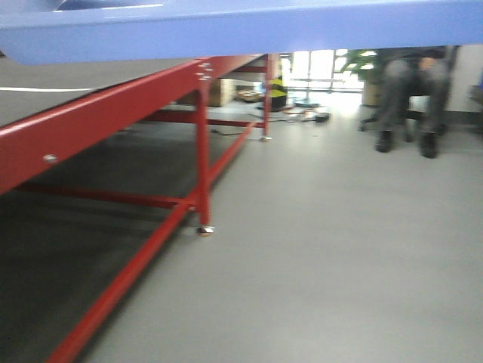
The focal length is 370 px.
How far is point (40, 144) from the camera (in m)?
0.66
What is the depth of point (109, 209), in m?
2.04
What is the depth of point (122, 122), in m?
0.89
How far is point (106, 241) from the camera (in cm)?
175.0
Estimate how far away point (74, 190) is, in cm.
192.1
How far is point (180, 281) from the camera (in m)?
1.44
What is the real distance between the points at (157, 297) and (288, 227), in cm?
72.6
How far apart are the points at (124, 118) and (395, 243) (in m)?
1.29
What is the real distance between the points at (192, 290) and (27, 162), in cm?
89.5
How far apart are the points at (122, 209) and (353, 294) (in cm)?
121.8
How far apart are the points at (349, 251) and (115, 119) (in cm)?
115.3
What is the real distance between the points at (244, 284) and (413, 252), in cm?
73.9
